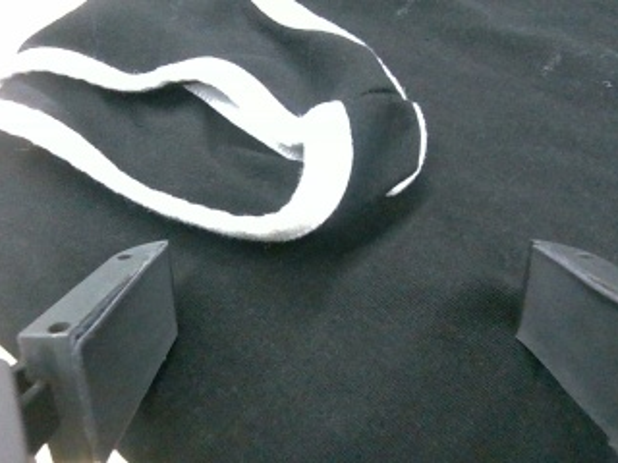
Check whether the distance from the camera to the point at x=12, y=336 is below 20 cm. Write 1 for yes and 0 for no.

1

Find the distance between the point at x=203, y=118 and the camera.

14.2 cm.

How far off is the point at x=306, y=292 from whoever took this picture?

9.9 cm.

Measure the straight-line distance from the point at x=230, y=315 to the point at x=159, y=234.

3.2 cm.

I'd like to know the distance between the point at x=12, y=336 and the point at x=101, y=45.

11.8 cm.

